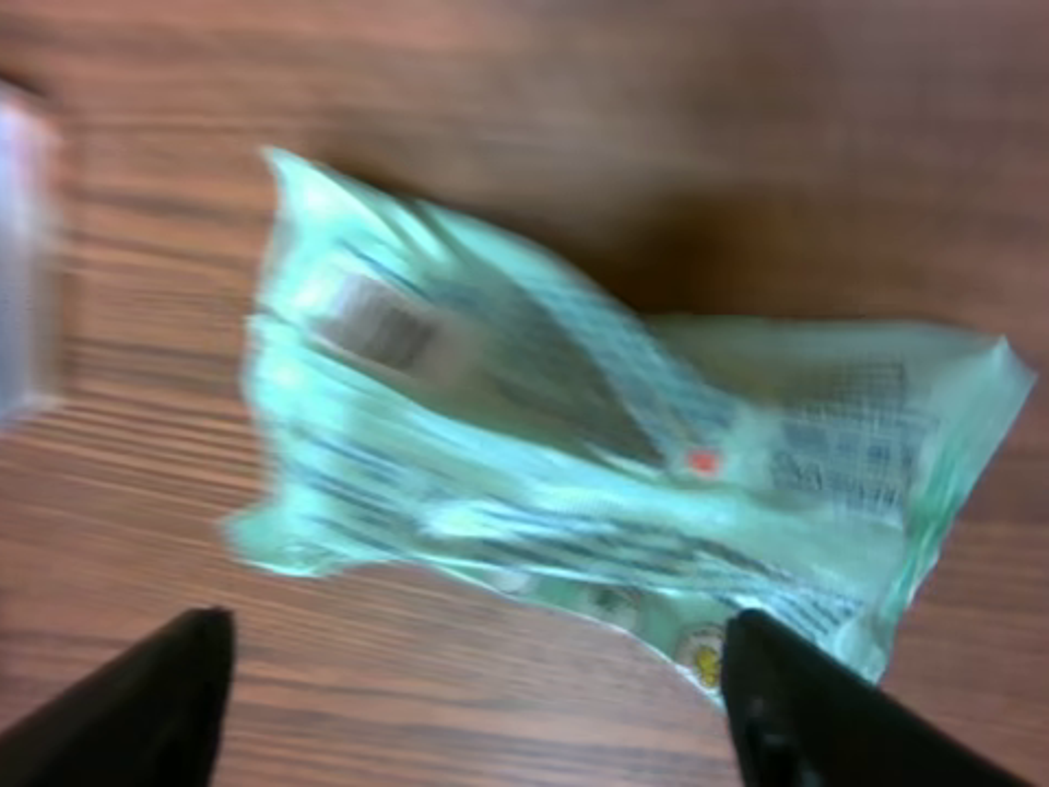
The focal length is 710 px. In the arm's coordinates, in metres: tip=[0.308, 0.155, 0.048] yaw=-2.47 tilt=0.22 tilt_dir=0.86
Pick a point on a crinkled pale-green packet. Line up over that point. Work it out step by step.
Crinkled pale-green packet: at (669, 471)
Spot straight below the gripper: (526, 478)
Gap right in the picture ≈ 0.025 m
Gap up in the picture ≈ 0.004 m
Picture right, in the arm's axes = (cos(yaw), sin(yaw)) = (cos(-2.47), sin(-2.47)) = (-0.783, -0.622)
Picture up, in the arm's axes = (-sin(yaw), cos(yaw)) = (0.622, -0.783)
Move = gap right × picture right + gap up × picture up = 0.025 × (-0.783, -0.622) + 0.004 × (0.622, -0.783) = (-0.017, -0.019) m
Target = tip + move = (0.308, 0.155) + (-0.017, -0.019) = (0.291, 0.136) m
Distance to move = √((-0.017)² + (-0.019)²) = 0.025 m
Lined up to begin with (within 0.02 m)? 0.025 ≥ 0.02, so no
